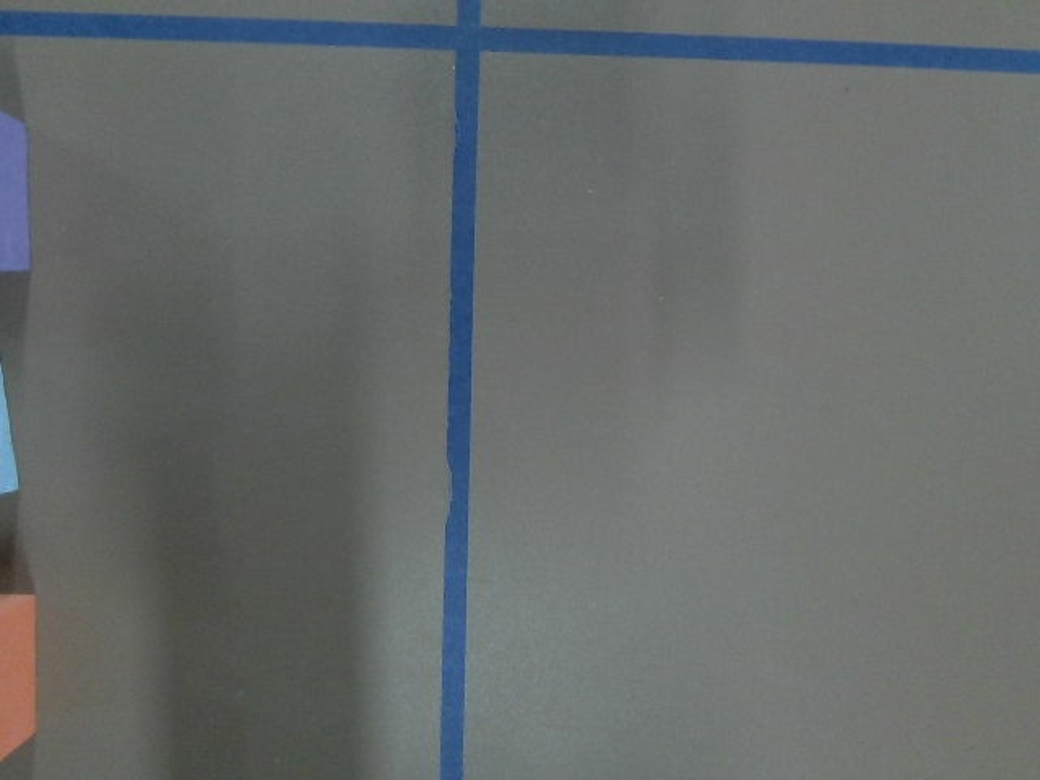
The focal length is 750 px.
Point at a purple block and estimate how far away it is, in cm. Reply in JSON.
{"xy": [12, 130], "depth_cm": 30.0}
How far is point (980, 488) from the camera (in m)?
0.337
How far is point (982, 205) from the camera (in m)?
0.332
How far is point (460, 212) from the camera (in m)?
0.321
